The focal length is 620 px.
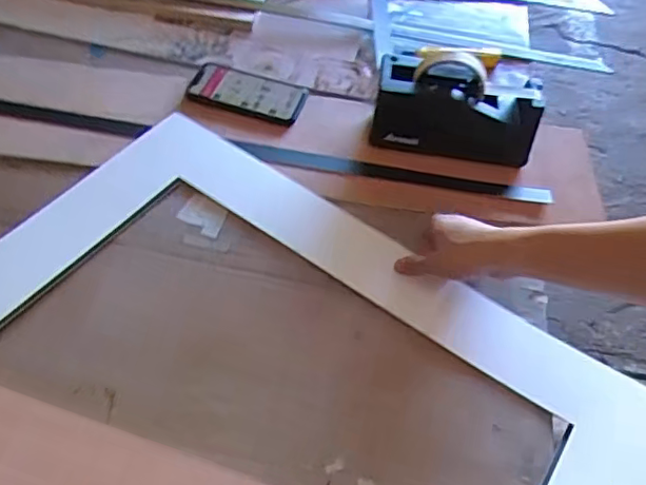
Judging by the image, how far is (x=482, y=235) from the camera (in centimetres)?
55.7

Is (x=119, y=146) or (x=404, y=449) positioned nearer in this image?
(x=404, y=449)

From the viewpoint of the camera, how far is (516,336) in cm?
62.9

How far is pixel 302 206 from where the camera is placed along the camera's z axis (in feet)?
2.360

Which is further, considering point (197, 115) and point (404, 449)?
point (197, 115)

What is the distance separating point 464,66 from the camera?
0.719 m

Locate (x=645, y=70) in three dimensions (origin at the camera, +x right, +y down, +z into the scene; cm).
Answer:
(118.6, -63.4, 226.7)

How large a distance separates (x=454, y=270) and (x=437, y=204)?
16.7 cm

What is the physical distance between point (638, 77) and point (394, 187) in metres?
1.904

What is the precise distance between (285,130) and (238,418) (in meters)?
0.380

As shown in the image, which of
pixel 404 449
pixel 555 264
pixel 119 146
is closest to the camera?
pixel 555 264

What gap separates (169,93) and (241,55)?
0.433 ft

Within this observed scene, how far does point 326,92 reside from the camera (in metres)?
0.852

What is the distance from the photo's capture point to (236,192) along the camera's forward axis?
729mm

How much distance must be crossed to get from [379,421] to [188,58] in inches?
22.41

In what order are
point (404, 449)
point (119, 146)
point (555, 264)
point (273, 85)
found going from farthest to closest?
point (273, 85) > point (119, 146) > point (404, 449) > point (555, 264)

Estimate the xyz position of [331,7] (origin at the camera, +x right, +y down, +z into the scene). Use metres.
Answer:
(0.013, -0.366, 0.961)

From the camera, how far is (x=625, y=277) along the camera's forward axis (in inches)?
18.03

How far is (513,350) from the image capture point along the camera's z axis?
24.32 inches

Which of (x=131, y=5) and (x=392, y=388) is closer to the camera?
(x=392, y=388)

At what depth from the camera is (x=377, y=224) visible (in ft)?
2.345

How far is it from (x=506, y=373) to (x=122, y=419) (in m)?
0.366

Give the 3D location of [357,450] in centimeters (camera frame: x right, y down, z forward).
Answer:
(3.1, 18.8, 55.6)
